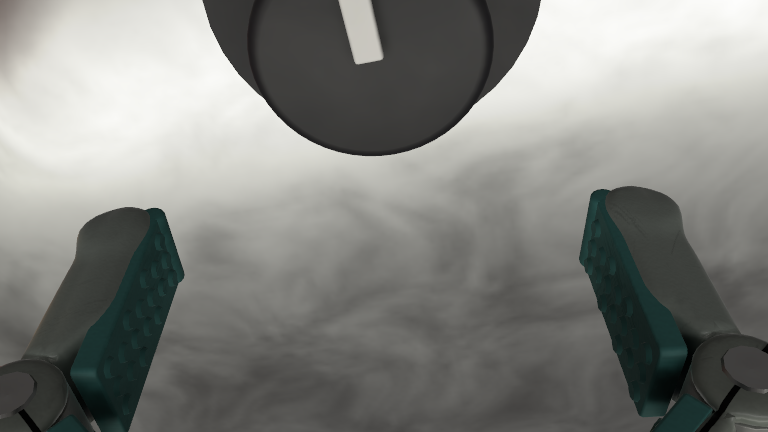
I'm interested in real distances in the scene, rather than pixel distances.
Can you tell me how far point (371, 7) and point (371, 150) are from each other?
0.05m

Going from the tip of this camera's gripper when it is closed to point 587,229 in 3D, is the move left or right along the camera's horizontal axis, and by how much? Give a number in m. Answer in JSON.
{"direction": "right", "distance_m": 0.035}

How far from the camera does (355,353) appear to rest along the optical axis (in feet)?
1.16

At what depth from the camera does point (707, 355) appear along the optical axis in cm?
8.6

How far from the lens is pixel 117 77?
252 millimetres

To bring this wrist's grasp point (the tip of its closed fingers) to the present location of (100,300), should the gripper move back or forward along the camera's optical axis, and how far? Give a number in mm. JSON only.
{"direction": "back", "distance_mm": 21}

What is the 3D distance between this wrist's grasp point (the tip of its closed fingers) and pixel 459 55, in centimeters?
8.5

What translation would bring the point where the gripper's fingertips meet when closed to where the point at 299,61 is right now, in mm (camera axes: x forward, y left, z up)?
(70, 22, 44)

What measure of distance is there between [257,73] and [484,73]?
0.06m

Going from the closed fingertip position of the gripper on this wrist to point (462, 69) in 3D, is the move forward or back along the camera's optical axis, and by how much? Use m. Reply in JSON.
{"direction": "forward", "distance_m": 0.071}

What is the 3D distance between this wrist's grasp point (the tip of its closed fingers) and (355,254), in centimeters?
19.0

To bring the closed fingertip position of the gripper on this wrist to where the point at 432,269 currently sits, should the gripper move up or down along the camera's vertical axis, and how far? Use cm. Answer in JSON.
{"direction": "down", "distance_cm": 2.2}

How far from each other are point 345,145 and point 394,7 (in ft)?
0.15

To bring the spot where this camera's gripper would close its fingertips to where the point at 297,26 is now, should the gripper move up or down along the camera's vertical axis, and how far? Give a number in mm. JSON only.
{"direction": "up", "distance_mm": 52}

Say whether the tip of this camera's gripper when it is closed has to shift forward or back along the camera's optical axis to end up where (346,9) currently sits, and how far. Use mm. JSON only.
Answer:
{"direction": "forward", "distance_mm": 56}

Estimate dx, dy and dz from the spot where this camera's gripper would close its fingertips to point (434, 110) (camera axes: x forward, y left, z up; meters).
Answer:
(0.080, -0.016, 0.033)

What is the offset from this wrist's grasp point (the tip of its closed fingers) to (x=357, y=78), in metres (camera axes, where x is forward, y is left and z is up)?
(0.073, 0.006, 0.041)

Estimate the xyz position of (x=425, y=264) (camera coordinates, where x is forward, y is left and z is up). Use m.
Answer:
(0.313, -0.019, -0.022)

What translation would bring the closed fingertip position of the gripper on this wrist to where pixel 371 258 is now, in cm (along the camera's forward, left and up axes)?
(19.1, 0.5, -1.7)

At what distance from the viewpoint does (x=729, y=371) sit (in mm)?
84
